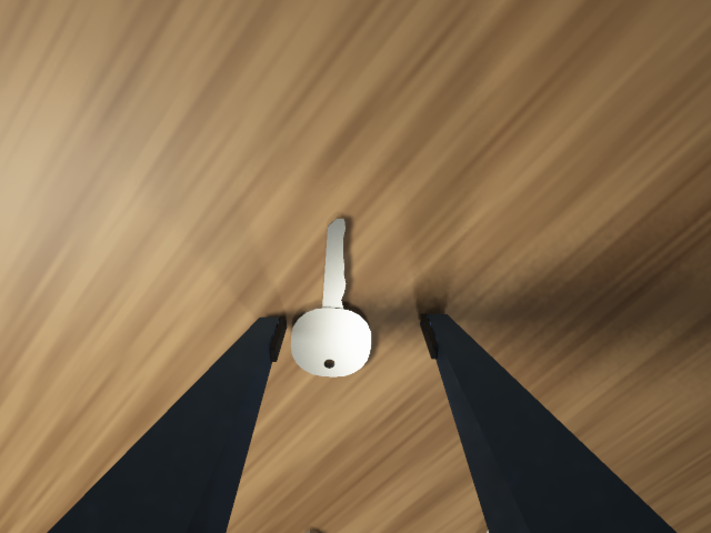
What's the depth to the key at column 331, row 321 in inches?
5.0

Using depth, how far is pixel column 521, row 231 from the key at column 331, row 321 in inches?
2.7

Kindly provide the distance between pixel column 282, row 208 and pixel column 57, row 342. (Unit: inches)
3.7

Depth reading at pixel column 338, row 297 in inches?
4.9

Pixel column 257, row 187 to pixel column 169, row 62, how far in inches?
1.5

